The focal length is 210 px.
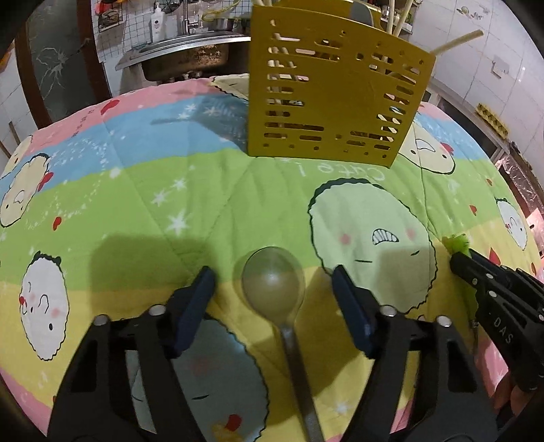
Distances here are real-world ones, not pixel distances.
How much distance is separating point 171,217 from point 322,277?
0.109 m

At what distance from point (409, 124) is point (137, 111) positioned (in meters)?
0.317

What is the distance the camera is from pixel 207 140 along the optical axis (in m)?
0.185

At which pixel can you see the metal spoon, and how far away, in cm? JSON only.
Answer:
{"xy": [274, 286], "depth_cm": 10.7}

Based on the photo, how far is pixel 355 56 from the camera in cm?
10.8

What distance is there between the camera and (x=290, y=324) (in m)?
0.105

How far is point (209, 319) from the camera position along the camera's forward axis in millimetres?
103

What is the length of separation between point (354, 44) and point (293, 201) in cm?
12.6

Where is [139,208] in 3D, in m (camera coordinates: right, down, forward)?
(-0.101, -0.006, 0.138)

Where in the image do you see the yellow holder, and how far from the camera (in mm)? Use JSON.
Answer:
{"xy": [335, 99], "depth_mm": 138}

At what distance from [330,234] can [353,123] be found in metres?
0.097

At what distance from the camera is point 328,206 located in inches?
5.89

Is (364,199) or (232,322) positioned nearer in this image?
(232,322)

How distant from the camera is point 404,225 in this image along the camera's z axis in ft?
0.487

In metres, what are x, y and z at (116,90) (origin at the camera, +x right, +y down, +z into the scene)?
(-1.027, -0.832, 0.913)

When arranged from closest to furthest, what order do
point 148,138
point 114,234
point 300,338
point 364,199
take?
point 300,338 → point 114,234 → point 364,199 → point 148,138

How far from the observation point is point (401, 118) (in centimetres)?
14.8

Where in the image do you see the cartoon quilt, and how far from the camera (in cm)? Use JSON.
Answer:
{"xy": [170, 190], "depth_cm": 14.9}

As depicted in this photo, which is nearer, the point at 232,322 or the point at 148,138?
the point at 232,322

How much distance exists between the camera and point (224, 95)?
0.232 meters
